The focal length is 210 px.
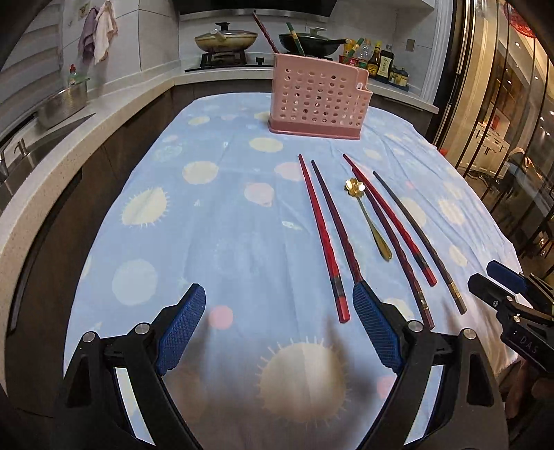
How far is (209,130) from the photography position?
0.348 metres

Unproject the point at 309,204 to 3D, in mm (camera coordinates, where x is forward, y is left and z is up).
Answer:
(235, -35, 22)

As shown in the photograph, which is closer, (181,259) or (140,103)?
(181,259)

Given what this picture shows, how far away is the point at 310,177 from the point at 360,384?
0.238 meters

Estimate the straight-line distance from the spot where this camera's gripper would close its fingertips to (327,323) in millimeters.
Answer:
58

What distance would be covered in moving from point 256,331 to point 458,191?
44.2 cm

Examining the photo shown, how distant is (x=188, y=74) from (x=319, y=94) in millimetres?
627

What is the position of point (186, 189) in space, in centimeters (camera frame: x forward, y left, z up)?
(23.6, 10.8, 4.3)

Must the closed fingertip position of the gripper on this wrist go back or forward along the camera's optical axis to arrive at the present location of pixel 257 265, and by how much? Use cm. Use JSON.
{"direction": "forward", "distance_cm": 4.8}

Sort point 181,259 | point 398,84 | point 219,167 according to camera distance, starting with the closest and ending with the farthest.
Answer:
point 181,259, point 219,167, point 398,84

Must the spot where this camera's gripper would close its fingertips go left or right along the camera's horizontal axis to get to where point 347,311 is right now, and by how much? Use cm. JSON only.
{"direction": "right", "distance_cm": 5.6}

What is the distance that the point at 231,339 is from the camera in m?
0.134

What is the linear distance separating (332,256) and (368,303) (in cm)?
9.5

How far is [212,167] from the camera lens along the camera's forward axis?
269 millimetres

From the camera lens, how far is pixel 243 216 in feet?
0.704

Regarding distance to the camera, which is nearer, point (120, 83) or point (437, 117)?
point (120, 83)

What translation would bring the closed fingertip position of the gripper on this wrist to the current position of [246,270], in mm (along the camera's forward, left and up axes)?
(43, 26, -3)

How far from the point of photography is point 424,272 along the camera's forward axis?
0.595 feet

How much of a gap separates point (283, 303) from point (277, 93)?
0.317 metres

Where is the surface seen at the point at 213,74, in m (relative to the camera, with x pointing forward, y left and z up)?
(0.640, 0.245, 0.573)

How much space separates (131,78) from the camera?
554 millimetres

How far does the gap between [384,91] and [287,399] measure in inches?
42.51

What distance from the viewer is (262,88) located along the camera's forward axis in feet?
2.373

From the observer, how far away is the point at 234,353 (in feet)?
0.416

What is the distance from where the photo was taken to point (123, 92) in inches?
19.43

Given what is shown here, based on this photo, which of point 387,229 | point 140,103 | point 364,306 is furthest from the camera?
point 140,103

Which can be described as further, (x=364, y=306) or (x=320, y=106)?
(x=320, y=106)
